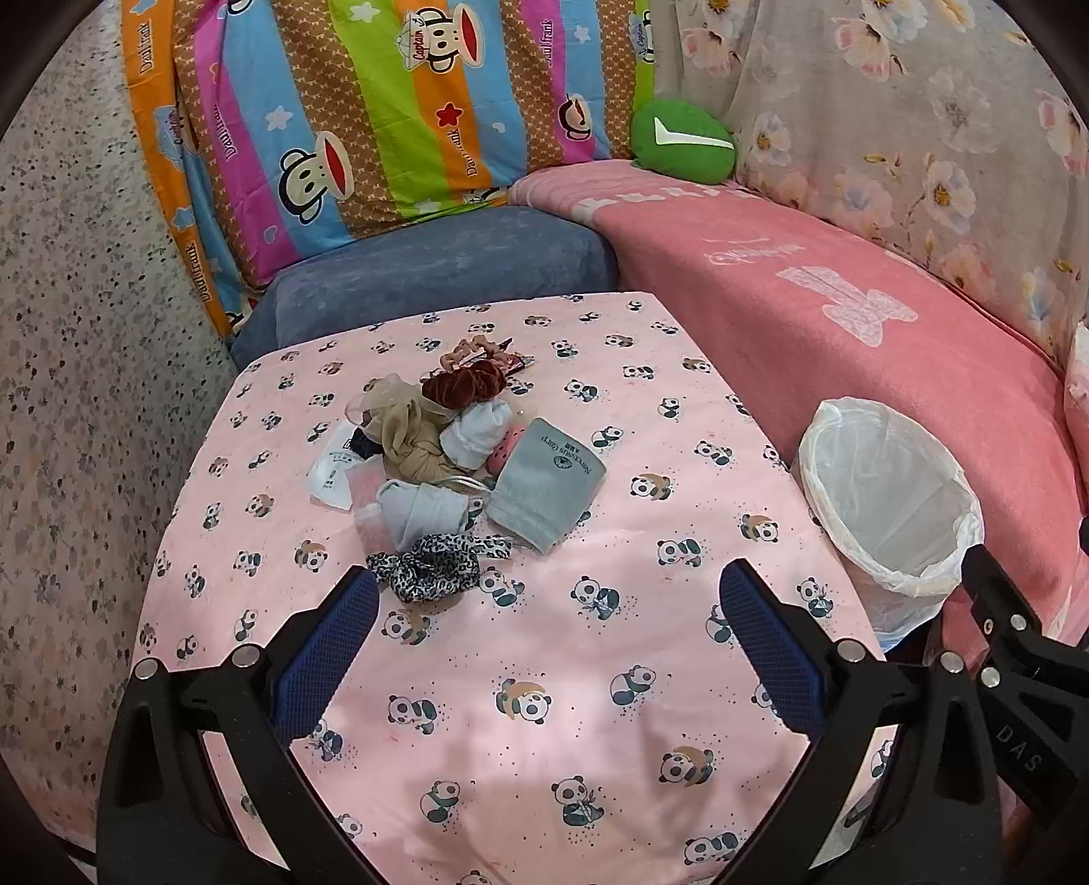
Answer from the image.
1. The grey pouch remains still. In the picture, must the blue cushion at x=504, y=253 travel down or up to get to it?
down
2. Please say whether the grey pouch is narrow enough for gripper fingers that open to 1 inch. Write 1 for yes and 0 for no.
0
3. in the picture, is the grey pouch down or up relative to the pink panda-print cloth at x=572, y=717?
up
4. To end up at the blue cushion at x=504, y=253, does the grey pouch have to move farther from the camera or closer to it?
farther
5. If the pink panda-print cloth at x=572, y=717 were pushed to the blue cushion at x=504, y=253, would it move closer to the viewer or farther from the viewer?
farther
